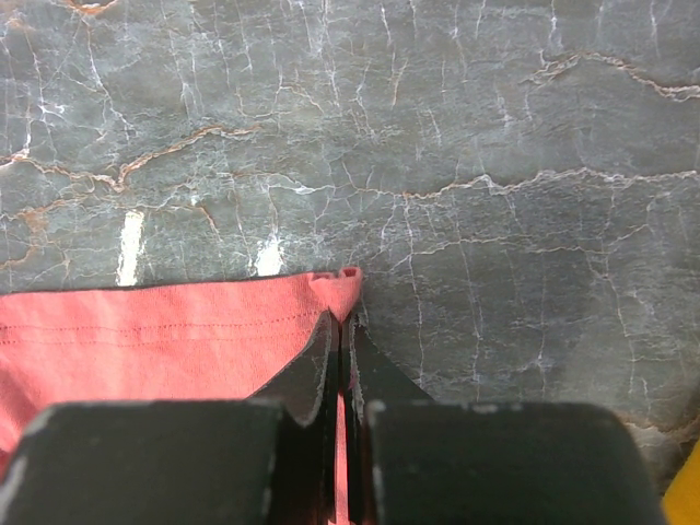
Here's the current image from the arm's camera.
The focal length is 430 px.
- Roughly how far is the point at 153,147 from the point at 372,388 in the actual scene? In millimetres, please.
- The distance is about 131 mm.
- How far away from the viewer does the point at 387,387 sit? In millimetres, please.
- 84 mm or so.
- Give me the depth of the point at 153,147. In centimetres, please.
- 16.3 cm or so.
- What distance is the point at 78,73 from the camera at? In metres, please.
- About 0.166 m.
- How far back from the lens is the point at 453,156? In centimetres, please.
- About 13.8 cm from the camera.
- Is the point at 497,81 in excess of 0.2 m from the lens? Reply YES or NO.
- NO
